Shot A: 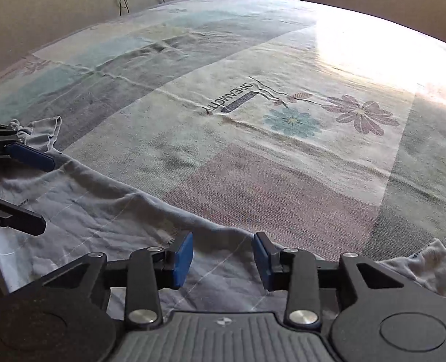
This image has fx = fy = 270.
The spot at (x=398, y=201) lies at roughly 22 cm from the camera.
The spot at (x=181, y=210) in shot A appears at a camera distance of 22 cm.
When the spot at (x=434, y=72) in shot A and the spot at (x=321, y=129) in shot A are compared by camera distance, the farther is the spot at (x=434, y=72) in shot A.
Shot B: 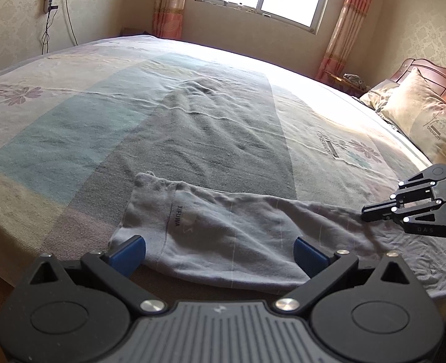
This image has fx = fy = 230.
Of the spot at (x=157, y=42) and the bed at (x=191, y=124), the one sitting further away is the spot at (x=157, y=42).
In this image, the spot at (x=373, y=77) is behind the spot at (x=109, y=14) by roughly 32 cm.
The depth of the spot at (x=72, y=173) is 21 cm.
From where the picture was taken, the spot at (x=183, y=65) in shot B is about 67 cm away.
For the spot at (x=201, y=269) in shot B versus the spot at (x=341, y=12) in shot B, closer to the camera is the spot at (x=201, y=269) in shot B.
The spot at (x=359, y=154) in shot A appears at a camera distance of 28 cm.
